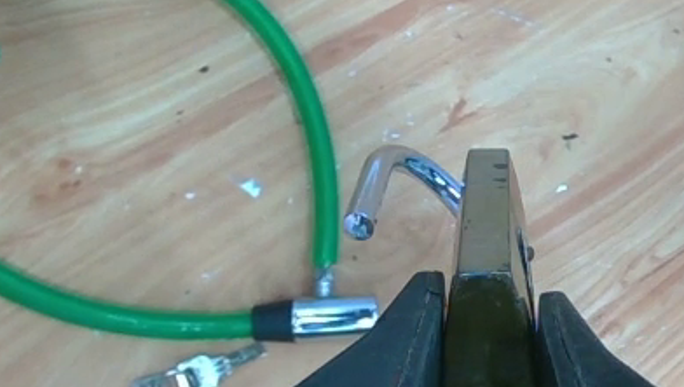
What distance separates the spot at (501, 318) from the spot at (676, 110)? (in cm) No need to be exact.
distance from the spot at (501, 318) to the spot at (676, 110) is roughly 36 cm

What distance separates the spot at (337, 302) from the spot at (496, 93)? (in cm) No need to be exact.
distance from the spot at (337, 302) to the spot at (496, 93) is roughly 15 cm

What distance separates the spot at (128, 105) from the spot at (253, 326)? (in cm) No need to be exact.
distance from the spot at (128, 105) to the spot at (253, 326) is roughly 13 cm

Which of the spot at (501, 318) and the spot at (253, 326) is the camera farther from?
Checking the spot at (501, 318) against the spot at (253, 326), the farther from the camera turns out to be the spot at (253, 326).

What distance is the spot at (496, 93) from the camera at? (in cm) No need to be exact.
The camera's distance to the spot at (496, 93) comes out to 41 cm.

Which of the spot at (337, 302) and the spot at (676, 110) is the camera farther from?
From the camera's viewpoint, the farther of the spot at (337, 302) and the spot at (676, 110) is the spot at (676, 110).

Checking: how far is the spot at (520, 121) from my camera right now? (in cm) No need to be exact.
The camera's distance to the spot at (520, 121) comes out to 41 cm.

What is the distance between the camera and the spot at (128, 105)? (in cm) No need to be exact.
Relative to the camera, the spot at (128, 105) sits at a depth of 40 cm.

